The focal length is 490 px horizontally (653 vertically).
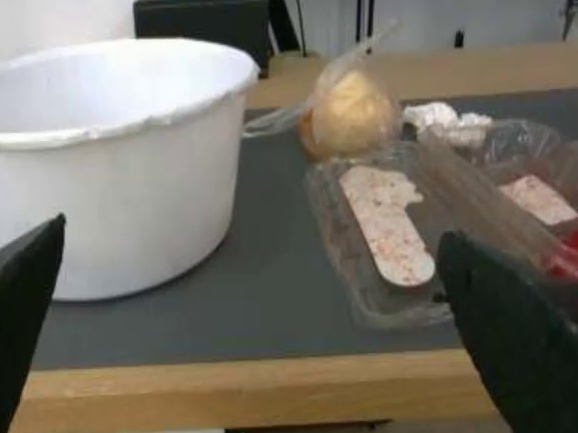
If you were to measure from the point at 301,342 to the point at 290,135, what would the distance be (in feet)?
0.933

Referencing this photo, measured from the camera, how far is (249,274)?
0.327 meters

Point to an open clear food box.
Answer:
[498, 210]

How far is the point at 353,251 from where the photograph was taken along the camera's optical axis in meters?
0.344

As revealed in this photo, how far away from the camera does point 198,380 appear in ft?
0.821

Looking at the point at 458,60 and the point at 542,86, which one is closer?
the point at 542,86

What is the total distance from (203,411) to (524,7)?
3.974 m

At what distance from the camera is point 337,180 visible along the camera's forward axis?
1.377 feet

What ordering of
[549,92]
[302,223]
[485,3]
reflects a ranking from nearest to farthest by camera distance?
[302,223], [549,92], [485,3]

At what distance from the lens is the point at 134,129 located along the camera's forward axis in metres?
0.249

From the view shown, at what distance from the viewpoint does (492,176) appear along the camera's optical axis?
0.437 m

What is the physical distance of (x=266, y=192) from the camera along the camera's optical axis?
429mm

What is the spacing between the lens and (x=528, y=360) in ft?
0.330

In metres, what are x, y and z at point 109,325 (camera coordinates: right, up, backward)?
(-0.107, -0.049, -0.278)

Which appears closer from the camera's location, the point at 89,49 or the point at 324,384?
the point at 324,384

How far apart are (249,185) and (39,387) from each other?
0.241m

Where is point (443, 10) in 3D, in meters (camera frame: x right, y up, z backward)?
(1.033, 1.056, -3.586)

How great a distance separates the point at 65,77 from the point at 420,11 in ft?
11.339

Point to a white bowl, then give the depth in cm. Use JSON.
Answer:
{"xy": [103, 156], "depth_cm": 24.9}
